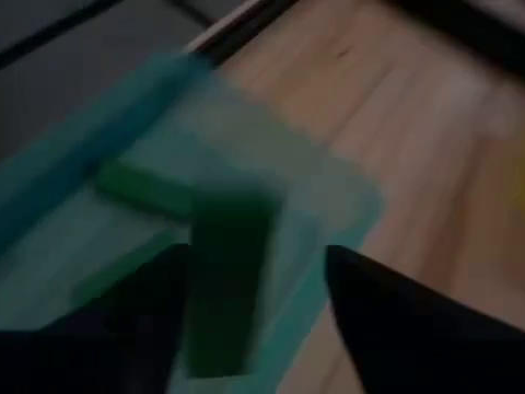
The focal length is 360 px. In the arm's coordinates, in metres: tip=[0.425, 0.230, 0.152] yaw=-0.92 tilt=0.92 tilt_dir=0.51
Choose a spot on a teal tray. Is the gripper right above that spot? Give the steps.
Teal tray: at (16, 187)
Spot straight below the gripper: (204, 344)
Offset right in the image ≈ -0.118 m
Offset up in the image ≈ 0.074 m
Image right, in the arm's axes = (cos(yaw), sin(yaw)) = (cos(-0.92), sin(-0.92)) = (0.606, -0.796)
Image up, in the arm's axes = (-sin(yaw), cos(yaw)) = (0.796, 0.606)
Move = offset right · image right + offset up · image up = -0.118 · (0.606, -0.796) + 0.074 · (0.796, 0.606) = (-0.013, 0.139) m
Target = tip + move = (0.425, 0.230) + (-0.013, 0.139) = (0.412, 0.369) m
Length of the move = √((-0.013)² + 0.139²) = 0.140 m
Lined up (within 0.02 m)? 0.140 ≥ 0.02, so no
